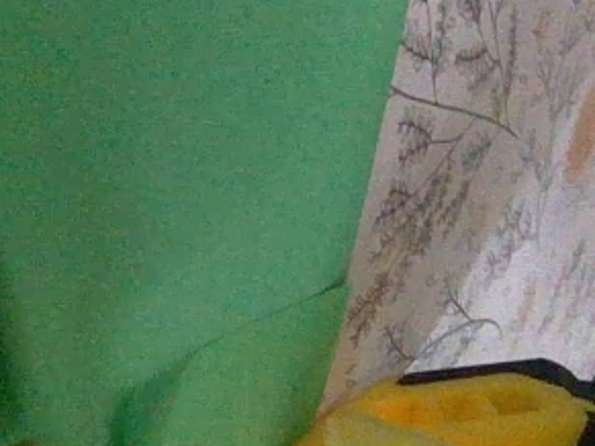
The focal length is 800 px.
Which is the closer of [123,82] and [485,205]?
[123,82]

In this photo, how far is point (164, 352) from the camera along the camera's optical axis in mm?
114

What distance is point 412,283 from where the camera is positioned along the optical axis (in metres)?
0.195

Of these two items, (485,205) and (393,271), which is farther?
(485,205)

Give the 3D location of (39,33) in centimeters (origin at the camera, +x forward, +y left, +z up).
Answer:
(7.7, 2.6, 1.9)

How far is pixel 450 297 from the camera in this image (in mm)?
223

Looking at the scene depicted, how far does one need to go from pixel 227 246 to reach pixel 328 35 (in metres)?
0.036

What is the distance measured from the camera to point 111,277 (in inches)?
3.86

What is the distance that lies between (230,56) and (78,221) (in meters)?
0.031

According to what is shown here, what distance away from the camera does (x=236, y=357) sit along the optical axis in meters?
0.132

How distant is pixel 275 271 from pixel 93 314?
0.042 meters

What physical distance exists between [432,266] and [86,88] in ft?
0.436

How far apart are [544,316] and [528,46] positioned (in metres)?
0.155

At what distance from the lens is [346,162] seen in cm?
14.2

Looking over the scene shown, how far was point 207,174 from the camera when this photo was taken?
0.108m

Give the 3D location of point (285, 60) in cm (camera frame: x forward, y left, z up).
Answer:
(11.6, 0.2, 2.4)

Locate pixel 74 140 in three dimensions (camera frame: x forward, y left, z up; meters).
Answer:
(0.085, 0.025, 0.009)

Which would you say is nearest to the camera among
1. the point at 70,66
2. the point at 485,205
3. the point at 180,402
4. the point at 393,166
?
the point at 70,66

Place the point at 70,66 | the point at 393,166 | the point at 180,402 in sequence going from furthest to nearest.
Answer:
the point at 393,166, the point at 180,402, the point at 70,66

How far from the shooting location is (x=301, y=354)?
15.2 cm

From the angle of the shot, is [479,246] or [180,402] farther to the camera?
[479,246]

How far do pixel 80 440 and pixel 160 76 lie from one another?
0.043 m

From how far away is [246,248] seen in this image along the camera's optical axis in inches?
4.84
